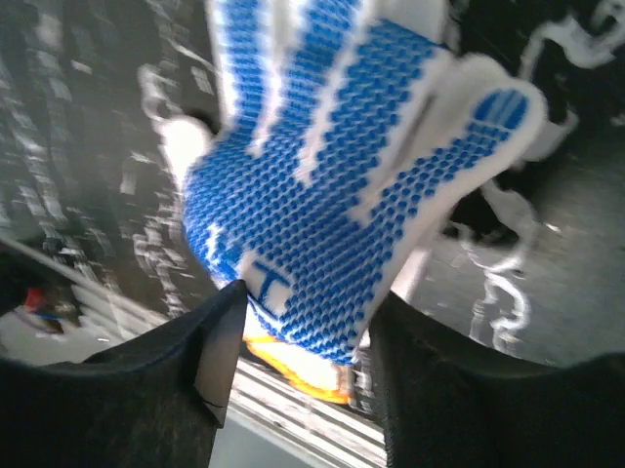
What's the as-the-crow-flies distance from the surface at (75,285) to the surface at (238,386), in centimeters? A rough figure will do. 35 centimeters or so.
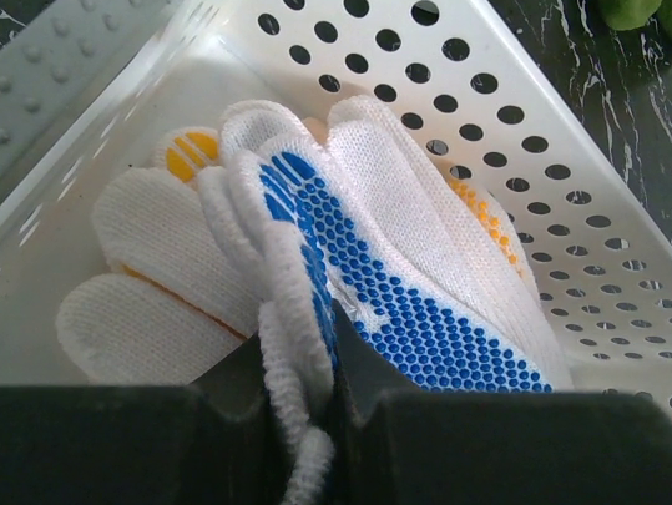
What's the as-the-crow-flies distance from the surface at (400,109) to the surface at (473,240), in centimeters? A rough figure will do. 5 centimeters or so.
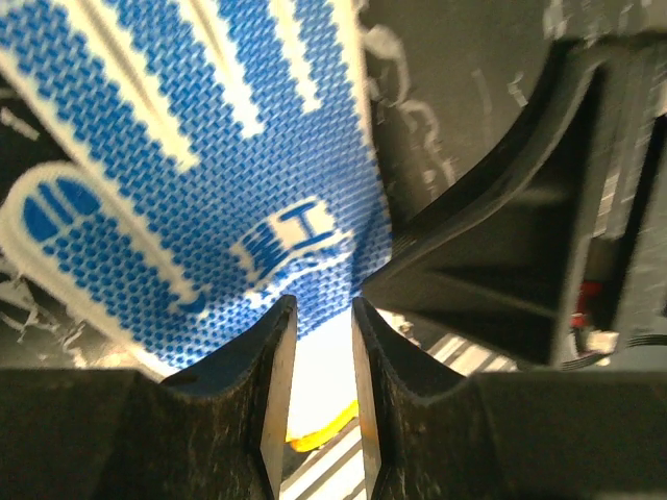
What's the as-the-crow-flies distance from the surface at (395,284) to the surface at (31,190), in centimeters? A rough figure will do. 13 centimeters or so.
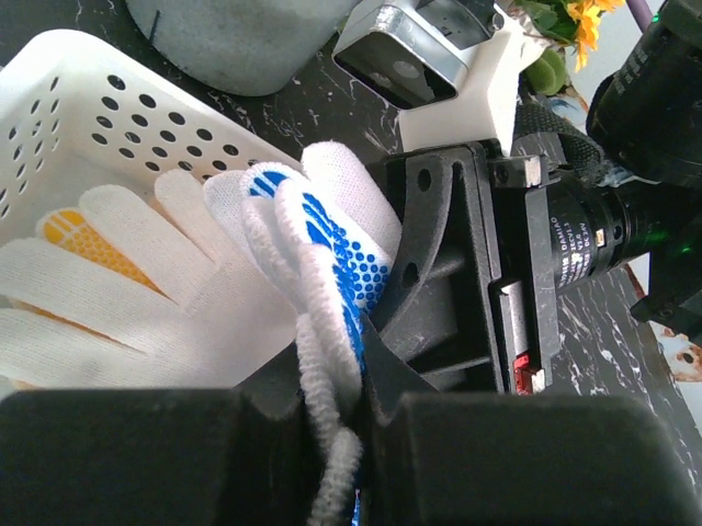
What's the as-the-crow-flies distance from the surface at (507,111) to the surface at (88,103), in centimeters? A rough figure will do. 19 centimeters or so.
